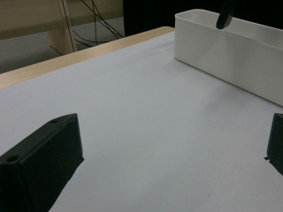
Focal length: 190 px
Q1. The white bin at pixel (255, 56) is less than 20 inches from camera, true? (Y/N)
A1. Y.

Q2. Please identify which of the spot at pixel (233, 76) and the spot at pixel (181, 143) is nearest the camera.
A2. The spot at pixel (181, 143).

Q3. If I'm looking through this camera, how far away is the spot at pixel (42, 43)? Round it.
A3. 84 inches.

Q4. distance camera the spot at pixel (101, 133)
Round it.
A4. 11 inches.

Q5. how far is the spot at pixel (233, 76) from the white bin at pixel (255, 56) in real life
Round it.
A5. 2 inches.

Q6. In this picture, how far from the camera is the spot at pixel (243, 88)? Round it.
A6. 14 inches.

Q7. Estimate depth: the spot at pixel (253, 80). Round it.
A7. 13 inches.

